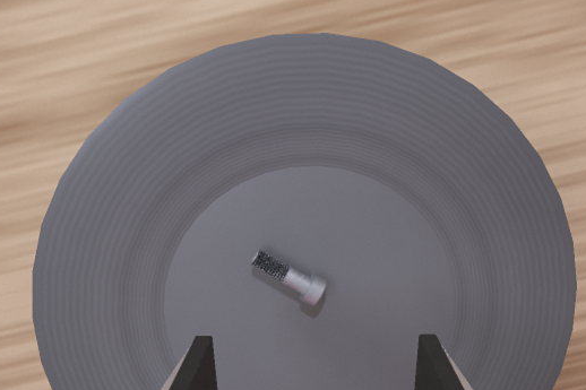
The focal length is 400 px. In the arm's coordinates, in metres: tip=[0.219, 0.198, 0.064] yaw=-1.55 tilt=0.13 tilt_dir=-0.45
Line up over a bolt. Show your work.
Bolt: at (291, 277)
Where the gripper would land: (307, 299)
Error right in the image: about -0.007 m
Error up in the image: about 0.009 m
Image right, in the arm's axes = (cos(yaw), sin(yaw)) = (cos(-1.55), sin(-1.55)) = (0.021, -1.000)
Image up, in the arm's axes = (-sin(yaw), cos(yaw)) = (1.000, 0.021)
Move = error right * image right + error up * image up = -0.007 * (0.021, -1.000) + 0.009 * (1.000, 0.021) = (0.009, 0.007) m
Target = tip + move = (0.219, 0.198) + (0.009, 0.007) = (0.228, 0.205) m
Distance to move = sqrt(0.009^2 + 0.007^2) = 0.011 m
Lined up already (within 0.02 m)? 0.011 < 0.02, so yes
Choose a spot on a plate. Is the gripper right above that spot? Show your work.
Plate: at (328, 202)
Where the gripper would land: (307, 299)
Error right in the image: about 0.010 m
Error up in the image: about 0.039 m
Image right, in the arm's axes = (cos(yaw), sin(yaw)) = (cos(-1.55), sin(-1.55)) = (0.021, -1.000)
Image up, in the arm's axes = (-sin(yaw), cos(yaw)) = (1.000, 0.021)
Move = error right * image right + error up * image up = 0.010 * (0.021, -1.000) + 0.039 * (1.000, 0.021) = (0.039, -0.009) m
Target = tip + move = (0.219, 0.198) + (0.039, -0.009) = (0.258, 0.189) m
Distance to move = sqrt(0.039^2 + (-0.009)^2) = 0.040 m
Lined up (within 0.02 m)? 0.040 >= 0.02, so no
